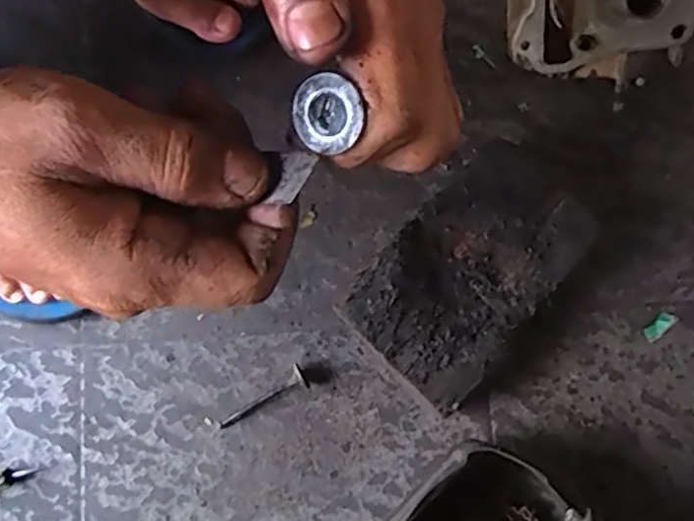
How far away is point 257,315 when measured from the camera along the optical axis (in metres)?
0.498

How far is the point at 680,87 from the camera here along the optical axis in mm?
525

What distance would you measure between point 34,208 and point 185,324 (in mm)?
320

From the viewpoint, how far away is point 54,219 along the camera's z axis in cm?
18.6

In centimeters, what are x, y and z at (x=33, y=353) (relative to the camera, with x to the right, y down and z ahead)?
(-23.3, 6.9, 49.0)

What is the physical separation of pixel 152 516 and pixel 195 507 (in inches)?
1.22

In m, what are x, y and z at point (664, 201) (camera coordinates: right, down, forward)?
(0.246, -0.045, 0.514)

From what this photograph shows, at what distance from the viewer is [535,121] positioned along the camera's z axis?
0.521 meters

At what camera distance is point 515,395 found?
48.8 cm

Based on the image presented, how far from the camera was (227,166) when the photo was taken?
0.209 meters

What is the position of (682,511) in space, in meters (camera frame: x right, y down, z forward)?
(0.239, 0.179, 0.473)

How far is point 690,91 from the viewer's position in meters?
0.523

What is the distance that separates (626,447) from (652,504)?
0.042 metres

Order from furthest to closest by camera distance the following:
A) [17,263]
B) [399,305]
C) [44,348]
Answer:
[44,348], [399,305], [17,263]

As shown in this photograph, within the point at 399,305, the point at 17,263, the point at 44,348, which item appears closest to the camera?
the point at 17,263

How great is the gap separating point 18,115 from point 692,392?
0.479 metres

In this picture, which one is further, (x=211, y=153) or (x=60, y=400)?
(x=60, y=400)

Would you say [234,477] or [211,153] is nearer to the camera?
[211,153]

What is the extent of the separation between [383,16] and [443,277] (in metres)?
0.277

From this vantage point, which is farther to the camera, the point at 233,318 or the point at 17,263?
the point at 233,318

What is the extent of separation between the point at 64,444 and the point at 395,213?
29.8cm

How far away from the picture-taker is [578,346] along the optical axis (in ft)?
1.622

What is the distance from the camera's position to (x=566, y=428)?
48.2 cm
